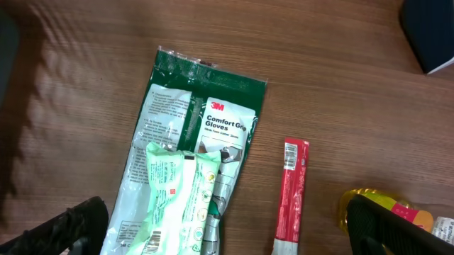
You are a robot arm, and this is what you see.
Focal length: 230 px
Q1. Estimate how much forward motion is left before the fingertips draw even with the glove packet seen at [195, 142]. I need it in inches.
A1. around 6.4 inches

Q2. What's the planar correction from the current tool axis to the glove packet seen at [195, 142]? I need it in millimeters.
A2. 37 millimeters left / 60 millimeters down

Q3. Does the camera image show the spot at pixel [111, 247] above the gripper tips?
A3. no

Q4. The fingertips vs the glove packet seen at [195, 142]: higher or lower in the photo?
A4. lower

